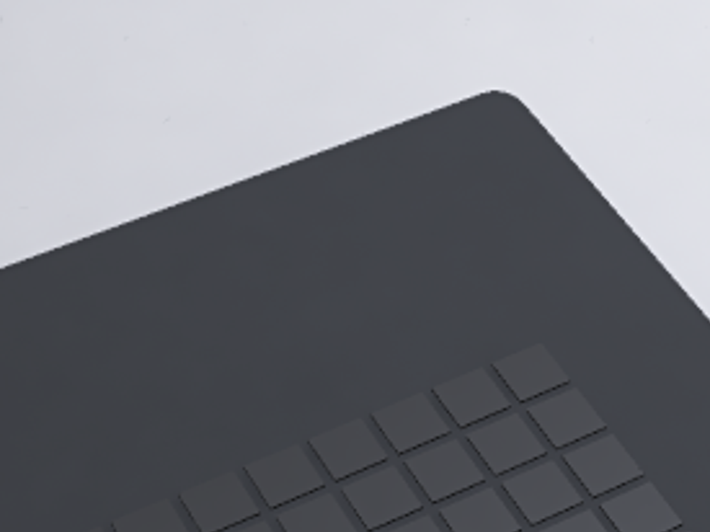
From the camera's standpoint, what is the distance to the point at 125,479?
0.63 meters

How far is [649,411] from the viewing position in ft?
2.11

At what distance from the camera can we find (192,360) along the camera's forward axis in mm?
659

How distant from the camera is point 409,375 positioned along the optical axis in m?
0.65

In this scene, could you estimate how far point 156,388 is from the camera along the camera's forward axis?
2.138ft

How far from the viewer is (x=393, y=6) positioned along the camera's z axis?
0.78 meters

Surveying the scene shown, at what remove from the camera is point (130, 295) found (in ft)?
2.22
